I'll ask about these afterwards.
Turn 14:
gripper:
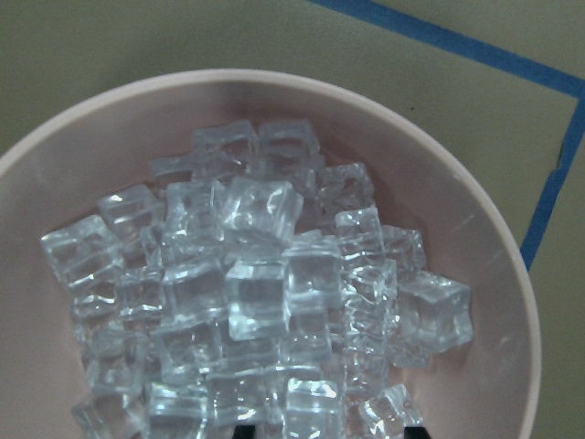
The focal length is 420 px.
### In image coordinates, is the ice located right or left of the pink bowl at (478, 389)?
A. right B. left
B

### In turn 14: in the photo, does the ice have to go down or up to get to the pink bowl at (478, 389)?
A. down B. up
A

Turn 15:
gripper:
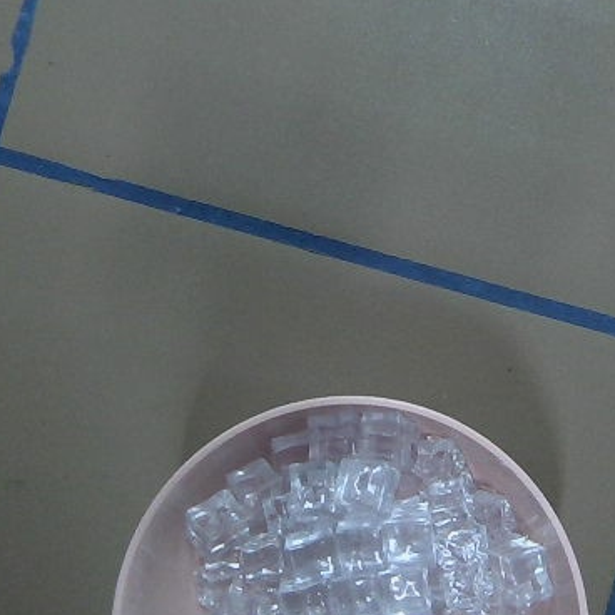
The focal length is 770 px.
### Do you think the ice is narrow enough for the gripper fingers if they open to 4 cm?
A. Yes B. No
A

